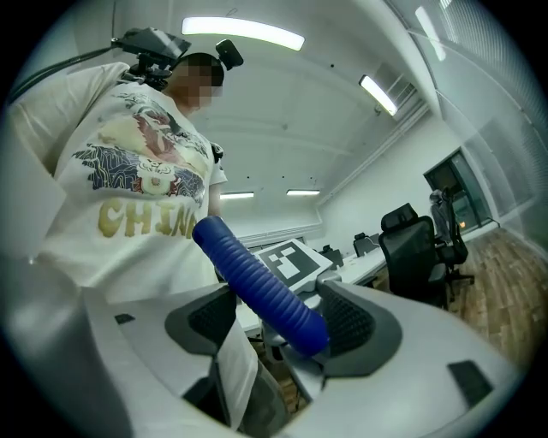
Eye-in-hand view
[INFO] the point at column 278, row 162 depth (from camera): 3.62 m
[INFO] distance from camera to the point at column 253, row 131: 2.54 m
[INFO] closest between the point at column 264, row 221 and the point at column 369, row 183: The point at column 369, row 183
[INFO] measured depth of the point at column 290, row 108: 2.22 m
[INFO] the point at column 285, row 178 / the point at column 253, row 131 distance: 2.06 m
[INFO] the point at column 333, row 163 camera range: 4.07 m
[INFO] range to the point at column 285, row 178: 4.33 m
